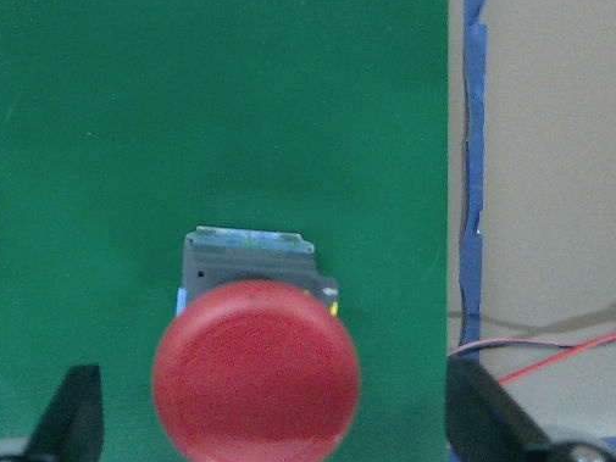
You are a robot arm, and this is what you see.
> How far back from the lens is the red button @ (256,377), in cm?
13.4 cm
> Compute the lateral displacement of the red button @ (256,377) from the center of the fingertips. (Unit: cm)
Left 0.5 cm
